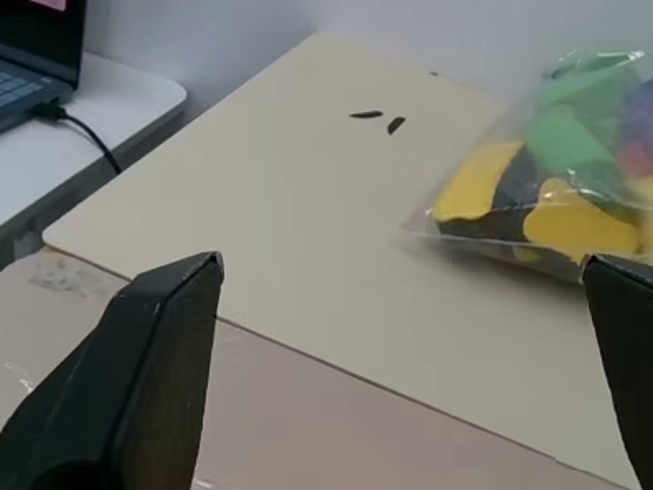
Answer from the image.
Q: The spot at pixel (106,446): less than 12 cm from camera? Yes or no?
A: yes
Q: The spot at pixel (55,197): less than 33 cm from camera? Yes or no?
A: no
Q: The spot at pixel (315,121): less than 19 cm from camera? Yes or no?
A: no
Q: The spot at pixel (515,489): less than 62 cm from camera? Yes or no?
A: yes
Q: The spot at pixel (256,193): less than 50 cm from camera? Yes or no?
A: yes
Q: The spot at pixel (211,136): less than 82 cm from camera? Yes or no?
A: yes
